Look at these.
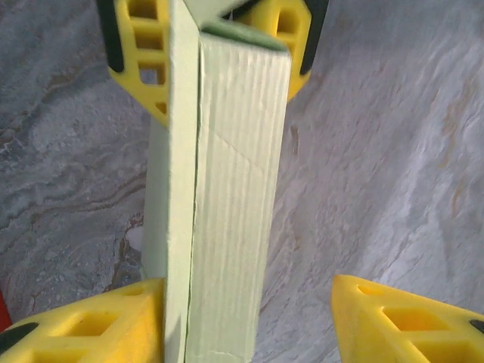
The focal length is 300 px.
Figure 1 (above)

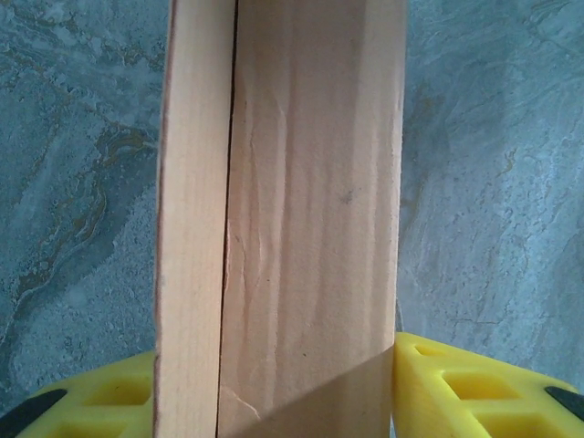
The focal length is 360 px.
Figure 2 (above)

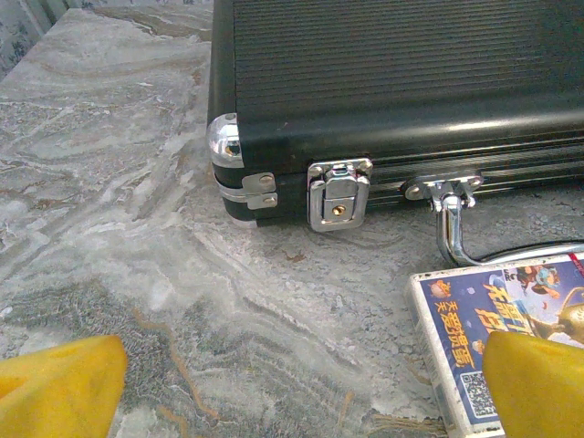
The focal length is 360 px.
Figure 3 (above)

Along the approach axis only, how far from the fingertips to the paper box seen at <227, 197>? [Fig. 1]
0.015 m
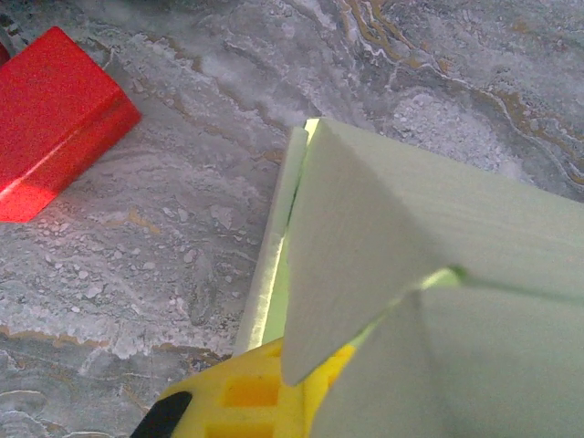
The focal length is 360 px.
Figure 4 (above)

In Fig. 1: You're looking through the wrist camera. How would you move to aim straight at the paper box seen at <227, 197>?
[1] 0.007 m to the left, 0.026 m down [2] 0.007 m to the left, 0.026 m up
2
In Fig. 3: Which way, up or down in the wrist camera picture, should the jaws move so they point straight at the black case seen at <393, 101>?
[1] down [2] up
2
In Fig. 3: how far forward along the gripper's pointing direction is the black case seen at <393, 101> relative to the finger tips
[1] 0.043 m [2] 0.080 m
2
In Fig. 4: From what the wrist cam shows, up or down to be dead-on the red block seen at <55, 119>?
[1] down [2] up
2
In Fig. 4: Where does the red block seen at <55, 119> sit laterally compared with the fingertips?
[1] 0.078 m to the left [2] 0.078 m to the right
1
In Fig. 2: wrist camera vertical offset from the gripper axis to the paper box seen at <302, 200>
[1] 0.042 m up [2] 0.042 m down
1
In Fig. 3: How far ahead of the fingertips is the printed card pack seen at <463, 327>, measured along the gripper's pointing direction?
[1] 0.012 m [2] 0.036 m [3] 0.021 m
2
